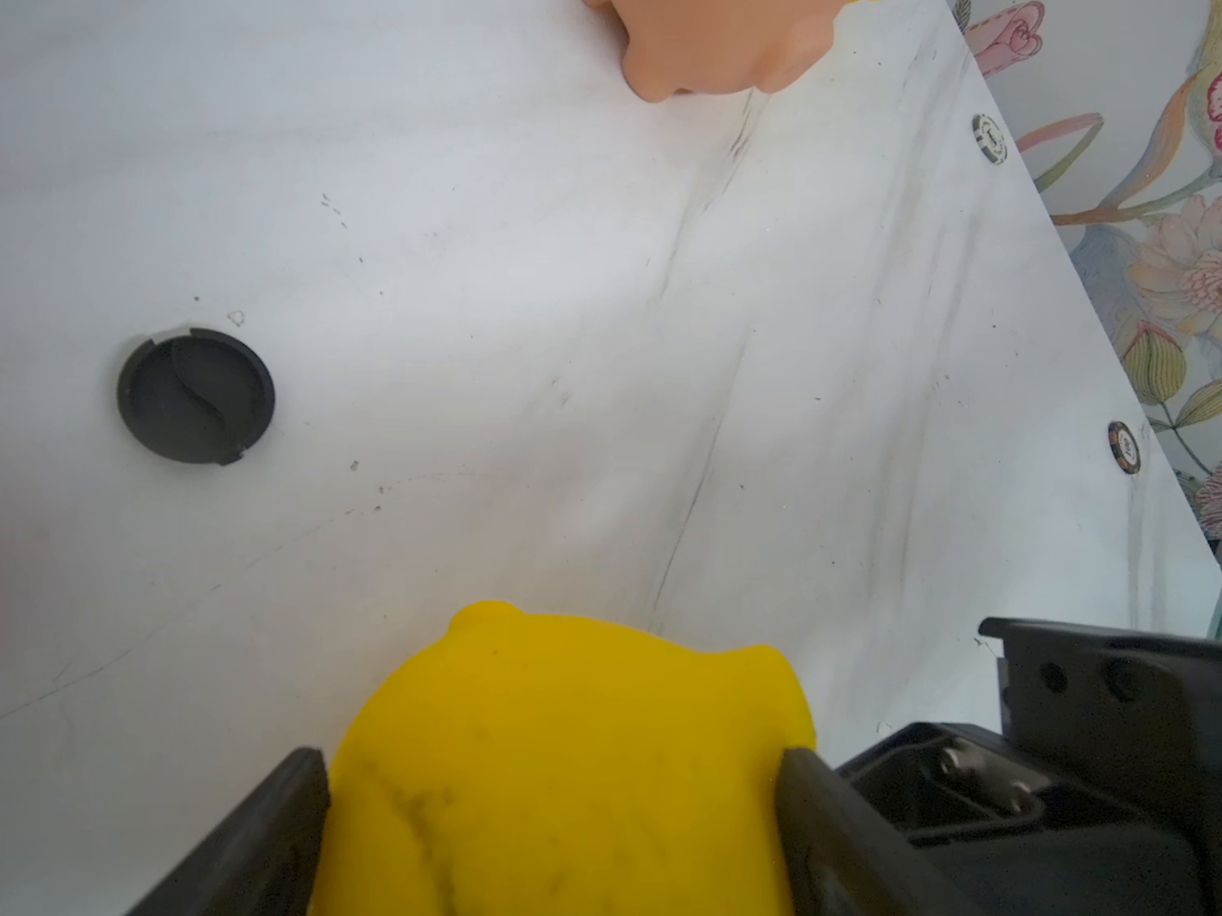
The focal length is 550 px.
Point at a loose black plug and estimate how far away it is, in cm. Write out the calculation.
Location: (196, 397)
Edge pixels: (195, 328), (195, 464)
Size in pixels = 464 - 328 = 136 px
Real size: about 3.5 cm
Distance = focal length * real size / size in pixels = 550 * 3.5 / 136 = 14.2 cm
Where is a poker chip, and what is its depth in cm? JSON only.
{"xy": [991, 138], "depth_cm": 43.8}
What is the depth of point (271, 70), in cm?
18.1
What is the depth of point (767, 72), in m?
0.23
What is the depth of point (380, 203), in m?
0.19
